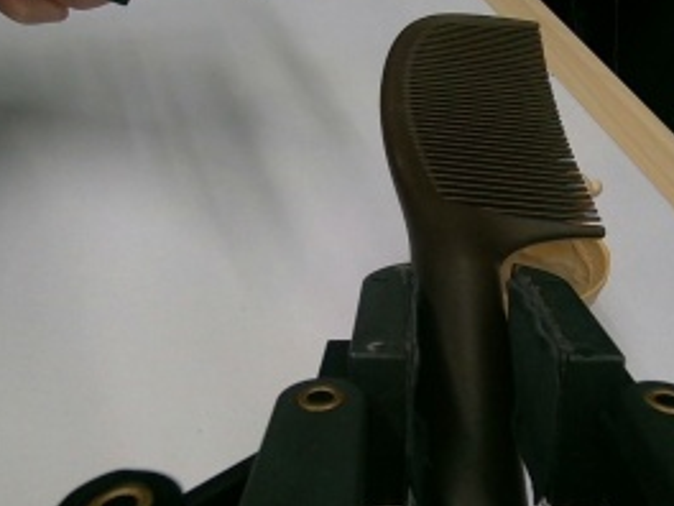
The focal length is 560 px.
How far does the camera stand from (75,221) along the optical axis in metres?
0.360

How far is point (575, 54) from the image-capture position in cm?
55.0

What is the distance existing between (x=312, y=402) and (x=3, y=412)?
27.6 cm

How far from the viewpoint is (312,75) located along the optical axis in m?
0.465

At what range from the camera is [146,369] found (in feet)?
1.001

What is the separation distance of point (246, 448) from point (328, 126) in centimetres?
24.5

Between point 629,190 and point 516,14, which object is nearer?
point 629,190

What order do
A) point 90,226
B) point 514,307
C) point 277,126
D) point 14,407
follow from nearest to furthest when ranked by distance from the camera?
point 514,307, point 14,407, point 90,226, point 277,126

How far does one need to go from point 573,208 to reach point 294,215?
0.904 ft

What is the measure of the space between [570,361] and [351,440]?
2.9cm

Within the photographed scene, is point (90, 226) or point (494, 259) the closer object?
point (494, 259)

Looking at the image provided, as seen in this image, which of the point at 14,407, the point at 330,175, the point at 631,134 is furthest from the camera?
the point at 631,134

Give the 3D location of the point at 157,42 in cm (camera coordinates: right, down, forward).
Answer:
(-14.3, -17.0, 47.4)

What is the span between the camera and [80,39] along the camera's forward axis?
467mm

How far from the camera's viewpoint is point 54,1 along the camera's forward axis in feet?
1.053

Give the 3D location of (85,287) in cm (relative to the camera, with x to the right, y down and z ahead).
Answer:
(-14.1, 2.0, 33.2)

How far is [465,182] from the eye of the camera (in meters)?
0.115

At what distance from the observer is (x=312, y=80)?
460 mm

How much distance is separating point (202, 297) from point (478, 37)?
0.220 m

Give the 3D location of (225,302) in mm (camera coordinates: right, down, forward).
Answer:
(-63, 29, 332)

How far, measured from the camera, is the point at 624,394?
64 millimetres

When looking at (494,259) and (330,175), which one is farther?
(330,175)

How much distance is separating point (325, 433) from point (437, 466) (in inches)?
1.04
